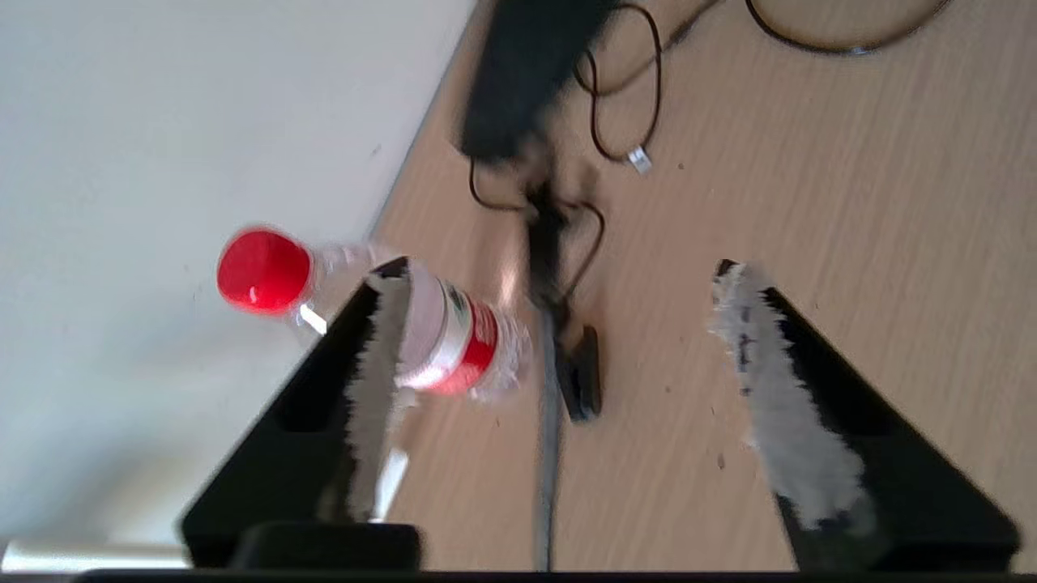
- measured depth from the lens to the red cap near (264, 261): 19 cm.
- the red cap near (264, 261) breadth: 3 cm.
